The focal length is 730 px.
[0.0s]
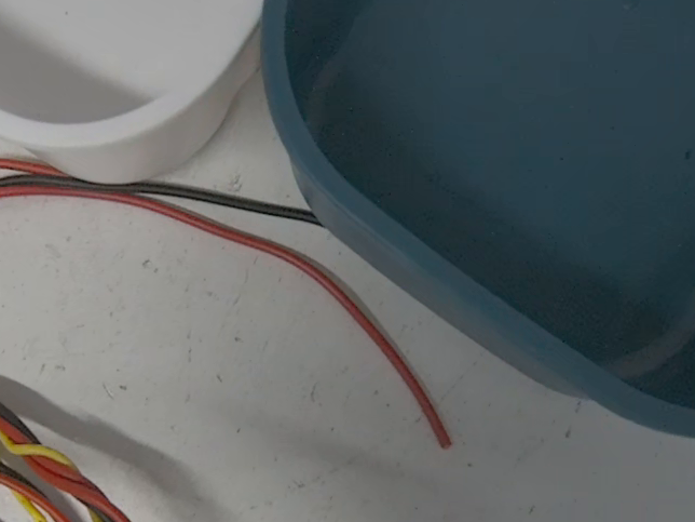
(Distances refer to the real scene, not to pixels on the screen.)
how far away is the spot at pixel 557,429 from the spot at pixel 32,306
Looks like 170 millimetres.
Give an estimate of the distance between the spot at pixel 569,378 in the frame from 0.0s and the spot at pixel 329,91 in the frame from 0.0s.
My estimate is 118 millimetres.
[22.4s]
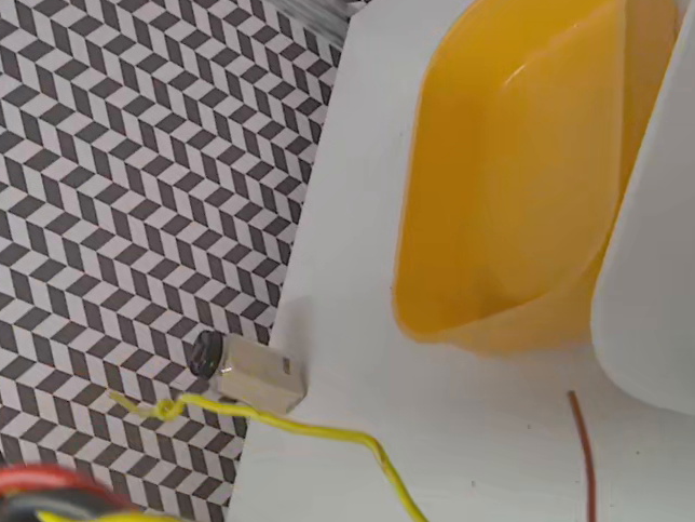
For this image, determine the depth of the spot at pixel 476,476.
Roughly 516 millimetres from the viewpoint.
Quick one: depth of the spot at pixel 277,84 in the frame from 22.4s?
It's 908 millimetres away.
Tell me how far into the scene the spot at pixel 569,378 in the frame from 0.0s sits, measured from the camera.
The spot at pixel 569,378 in the frame from 0.0s sits about 190 millimetres away.
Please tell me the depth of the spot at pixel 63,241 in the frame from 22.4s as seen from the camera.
Maybe 728 millimetres.
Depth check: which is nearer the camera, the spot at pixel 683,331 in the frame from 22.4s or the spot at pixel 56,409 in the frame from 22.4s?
The spot at pixel 683,331 in the frame from 22.4s is nearer the lens.
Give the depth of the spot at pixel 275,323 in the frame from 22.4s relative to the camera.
Maybe 858 millimetres.
